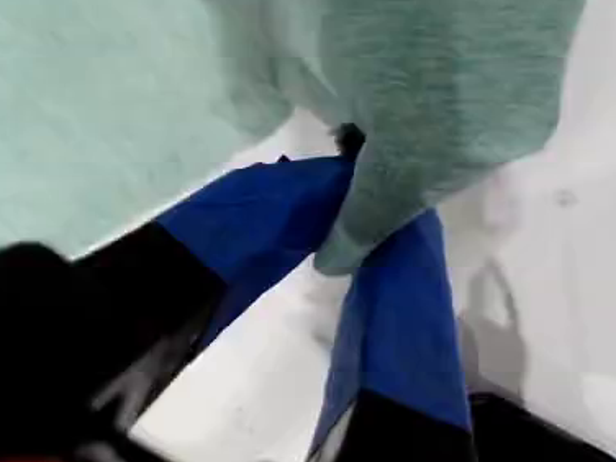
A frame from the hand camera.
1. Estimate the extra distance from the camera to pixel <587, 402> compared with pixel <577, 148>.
6.1 cm
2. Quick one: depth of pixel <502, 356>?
30.6 cm
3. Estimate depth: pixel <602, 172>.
24.9 cm
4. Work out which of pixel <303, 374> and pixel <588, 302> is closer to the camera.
Pixel <588, 302>
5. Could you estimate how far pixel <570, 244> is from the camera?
26.8 cm
